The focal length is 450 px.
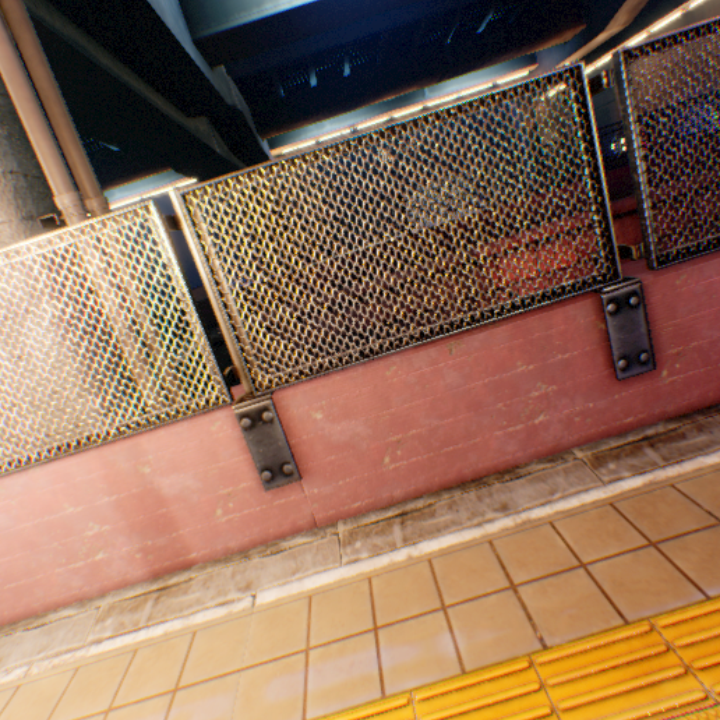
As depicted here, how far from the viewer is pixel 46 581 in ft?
9.94

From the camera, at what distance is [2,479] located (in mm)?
2836

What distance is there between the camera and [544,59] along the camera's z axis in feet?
85.3

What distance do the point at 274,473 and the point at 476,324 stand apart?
5.03ft

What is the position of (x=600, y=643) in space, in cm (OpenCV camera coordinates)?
(95, 111, 187)

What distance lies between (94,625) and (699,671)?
3109 millimetres

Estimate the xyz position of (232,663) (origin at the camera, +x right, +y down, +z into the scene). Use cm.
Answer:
(-64, 149, 232)

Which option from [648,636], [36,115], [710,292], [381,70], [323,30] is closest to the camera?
[648,636]

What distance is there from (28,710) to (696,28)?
4.94 meters

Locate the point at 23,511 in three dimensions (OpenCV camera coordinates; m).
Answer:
(-2.15, 0.95, 2.88)

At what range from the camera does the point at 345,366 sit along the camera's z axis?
2535 mm

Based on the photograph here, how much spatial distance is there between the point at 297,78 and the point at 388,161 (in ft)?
83.8

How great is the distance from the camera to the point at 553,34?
860 inches

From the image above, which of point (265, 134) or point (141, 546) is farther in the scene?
point (265, 134)

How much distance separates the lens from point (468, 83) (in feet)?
88.7

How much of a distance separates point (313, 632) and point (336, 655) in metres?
0.20

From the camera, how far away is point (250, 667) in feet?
7.43

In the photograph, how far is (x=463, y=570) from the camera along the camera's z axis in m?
2.42

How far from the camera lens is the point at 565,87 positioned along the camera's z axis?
2285 mm

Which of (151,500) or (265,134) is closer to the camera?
(151,500)

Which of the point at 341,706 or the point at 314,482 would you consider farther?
the point at 314,482

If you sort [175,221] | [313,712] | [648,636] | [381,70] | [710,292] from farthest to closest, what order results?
[381,70], [710,292], [175,221], [313,712], [648,636]

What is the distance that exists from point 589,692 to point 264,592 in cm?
171
